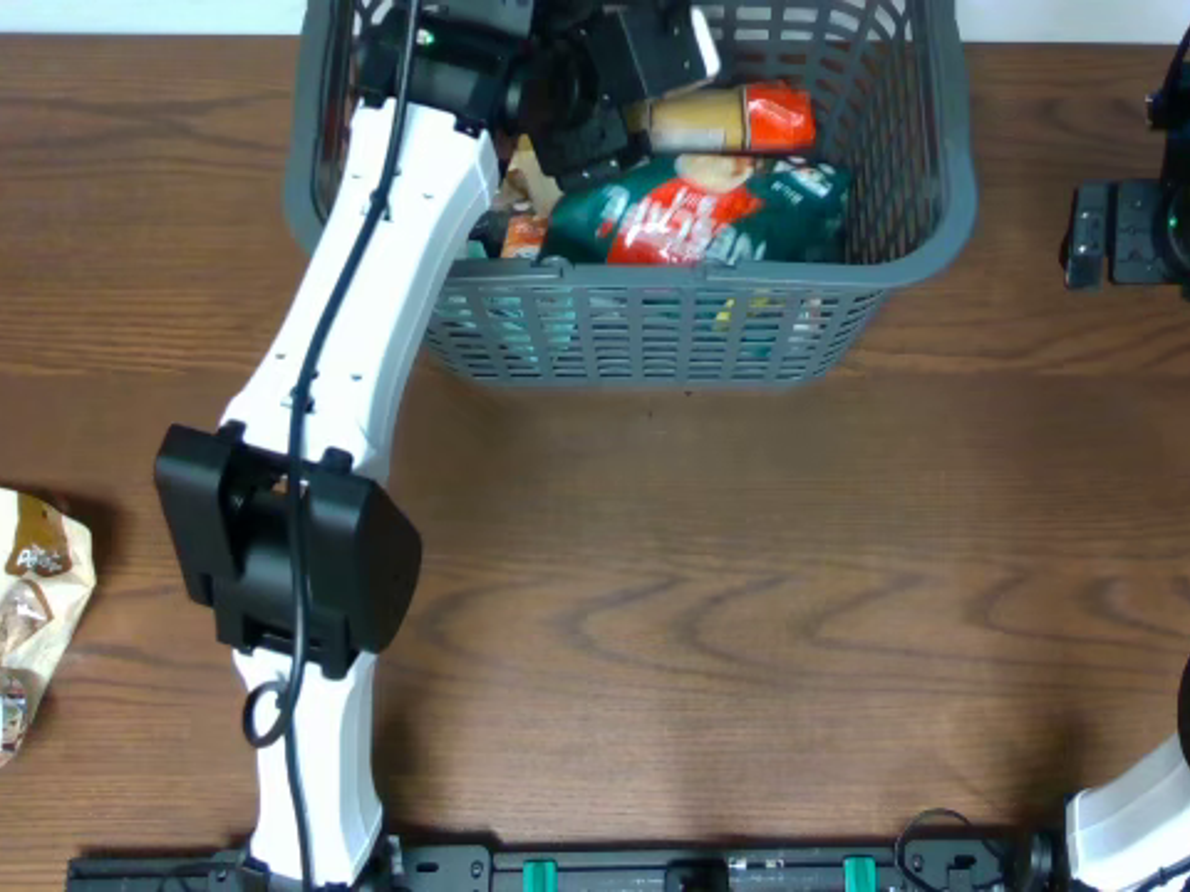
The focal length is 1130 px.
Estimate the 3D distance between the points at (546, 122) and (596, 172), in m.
0.078
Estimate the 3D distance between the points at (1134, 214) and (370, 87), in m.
0.462
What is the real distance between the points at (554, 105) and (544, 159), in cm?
7.8
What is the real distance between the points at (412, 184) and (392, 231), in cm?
2.5
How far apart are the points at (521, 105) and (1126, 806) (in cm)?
49.7
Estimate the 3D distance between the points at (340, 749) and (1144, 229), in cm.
56.4
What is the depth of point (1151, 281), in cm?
70.1
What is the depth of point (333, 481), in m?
0.470
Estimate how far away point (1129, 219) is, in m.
0.701
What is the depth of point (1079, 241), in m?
0.725
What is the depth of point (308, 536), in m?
0.471
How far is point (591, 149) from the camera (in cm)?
71.1
